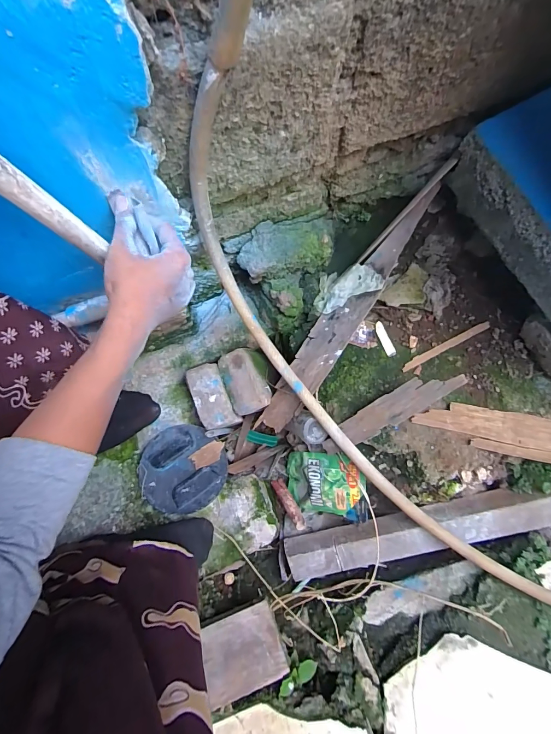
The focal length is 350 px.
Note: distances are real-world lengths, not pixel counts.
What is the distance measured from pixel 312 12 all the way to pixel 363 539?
61.9 centimetres

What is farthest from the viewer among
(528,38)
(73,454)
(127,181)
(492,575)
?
(492,575)

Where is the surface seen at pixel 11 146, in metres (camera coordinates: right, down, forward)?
(-0.209, -0.175, 0.278)

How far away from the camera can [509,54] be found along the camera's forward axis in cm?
39.8

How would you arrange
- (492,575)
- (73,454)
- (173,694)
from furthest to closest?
(492,575) → (73,454) → (173,694)

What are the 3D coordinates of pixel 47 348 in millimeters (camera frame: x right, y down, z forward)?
(-245, -20, 377)

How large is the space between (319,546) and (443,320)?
408 millimetres

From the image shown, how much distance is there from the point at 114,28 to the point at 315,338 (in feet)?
1.405

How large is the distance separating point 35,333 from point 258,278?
1.033ft

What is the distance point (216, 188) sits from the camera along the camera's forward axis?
16.88 inches

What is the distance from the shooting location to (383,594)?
529 millimetres

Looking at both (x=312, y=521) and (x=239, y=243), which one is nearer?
(x=239, y=243)

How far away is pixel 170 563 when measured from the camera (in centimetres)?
42.2

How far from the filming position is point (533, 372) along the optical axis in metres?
0.534

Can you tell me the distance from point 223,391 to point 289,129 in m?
0.371

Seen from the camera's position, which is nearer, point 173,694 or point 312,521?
point 173,694

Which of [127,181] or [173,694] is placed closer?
[173,694]

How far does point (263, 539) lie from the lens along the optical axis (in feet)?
1.809

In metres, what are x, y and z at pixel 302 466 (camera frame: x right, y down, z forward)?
(0.047, 0.175, 0.616)

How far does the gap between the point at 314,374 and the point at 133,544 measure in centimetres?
35.1

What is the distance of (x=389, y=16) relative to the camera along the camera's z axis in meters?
0.312

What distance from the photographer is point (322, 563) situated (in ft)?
1.793

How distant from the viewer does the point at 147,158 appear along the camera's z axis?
1.089ft
